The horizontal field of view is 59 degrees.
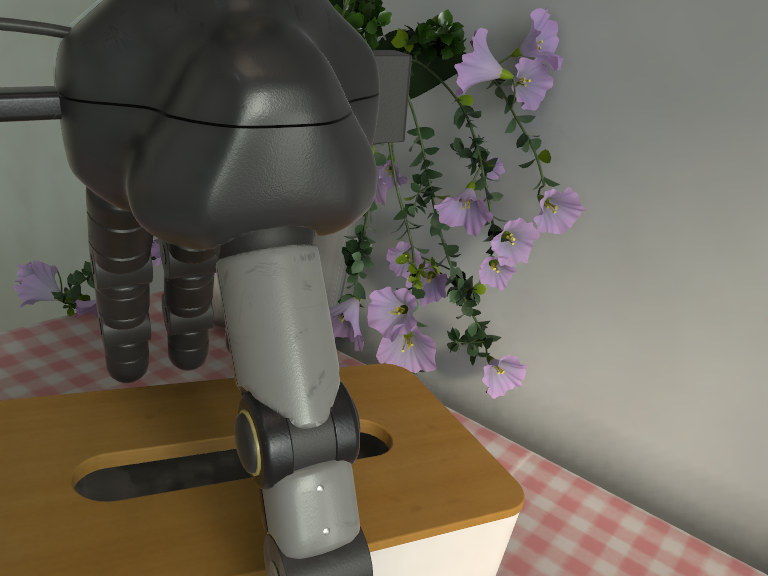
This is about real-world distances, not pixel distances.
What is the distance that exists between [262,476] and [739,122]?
0.362 meters

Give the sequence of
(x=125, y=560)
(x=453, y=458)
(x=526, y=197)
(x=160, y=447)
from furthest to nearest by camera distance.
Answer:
(x=526, y=197) > (x=453, y=458) > (x=160, y=447) > (x=125, y=560)

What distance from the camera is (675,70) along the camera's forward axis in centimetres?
42.1

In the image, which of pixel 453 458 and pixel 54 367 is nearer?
pixel 453 458

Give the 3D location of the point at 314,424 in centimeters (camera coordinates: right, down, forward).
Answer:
(-2.0, 3.8, 19.0)

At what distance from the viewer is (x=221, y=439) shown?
0.984 feet

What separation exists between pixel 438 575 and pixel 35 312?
0.866m

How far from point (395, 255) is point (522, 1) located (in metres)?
0.197

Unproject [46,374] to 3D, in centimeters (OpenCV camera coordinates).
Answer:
(-24.5, 6.3, 49.2)

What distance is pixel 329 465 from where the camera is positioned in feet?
0.638

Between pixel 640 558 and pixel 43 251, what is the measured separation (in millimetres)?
829

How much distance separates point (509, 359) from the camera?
47.4 cm

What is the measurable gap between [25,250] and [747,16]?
0.913m

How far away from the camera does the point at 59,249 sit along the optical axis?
896 millimetres

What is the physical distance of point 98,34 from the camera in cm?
18.2

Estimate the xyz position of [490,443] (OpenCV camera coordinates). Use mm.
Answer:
(80, 117, 508)

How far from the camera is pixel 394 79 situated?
0.237 meters

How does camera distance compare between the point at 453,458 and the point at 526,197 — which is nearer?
the point at 453,458

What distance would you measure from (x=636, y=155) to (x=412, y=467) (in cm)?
26.7

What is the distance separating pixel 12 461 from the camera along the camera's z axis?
0.263 m

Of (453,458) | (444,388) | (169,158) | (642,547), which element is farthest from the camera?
(444,388)

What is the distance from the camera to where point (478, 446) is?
329 mm

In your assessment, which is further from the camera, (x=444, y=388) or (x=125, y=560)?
(x=444, y=388)
